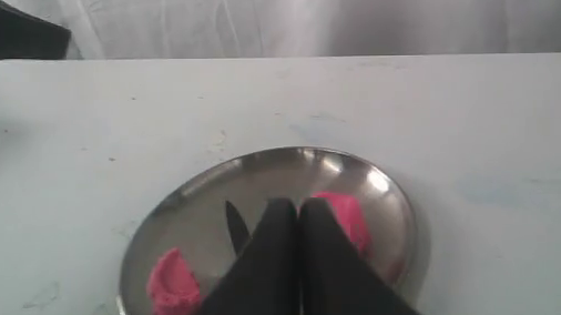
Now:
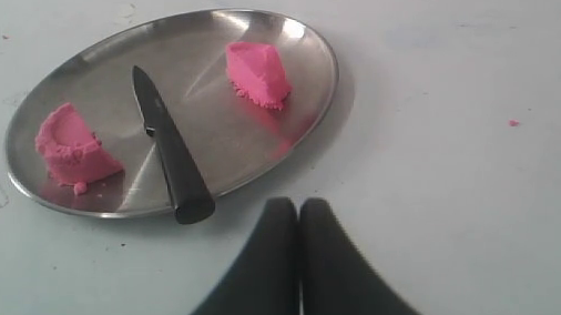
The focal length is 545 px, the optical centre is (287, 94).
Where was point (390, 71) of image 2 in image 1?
[468, 231]
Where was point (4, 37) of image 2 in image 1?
[110, 156]
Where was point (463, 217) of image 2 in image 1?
out of view
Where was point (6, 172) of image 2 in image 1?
[118, 311]
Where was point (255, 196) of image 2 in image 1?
out of view
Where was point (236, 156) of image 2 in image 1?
hidden
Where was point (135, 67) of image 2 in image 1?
[227, 202]
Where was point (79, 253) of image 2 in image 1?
out of view
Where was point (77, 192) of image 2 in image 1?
out of view
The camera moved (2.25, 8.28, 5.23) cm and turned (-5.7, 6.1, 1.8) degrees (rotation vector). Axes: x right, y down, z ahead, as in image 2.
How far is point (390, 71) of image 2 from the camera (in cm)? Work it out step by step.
Match in image 1: (468, 231)
Lens distortion: small
Without the rotation = (468, 231) rotated by (5.7, -6.1, -1.8) degrees = (406, 167)
Shift in y = 167 − 71 = 96 px
Pixels from centre = 167 − 94 = 73 px
Depth = (focal length × move down − pixels from centre × move ahead) ÷ shift = (545 × 8.28 − 73 × 5.23) ÷ 96 = (4512.6 − 381.79) ÷ 96 = 4130.81 ÷ 96 = 43.0 cm
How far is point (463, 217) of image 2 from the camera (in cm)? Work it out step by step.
Match in image 1: out of view, so can't triangulate
Depth ≈ 31.0 cm
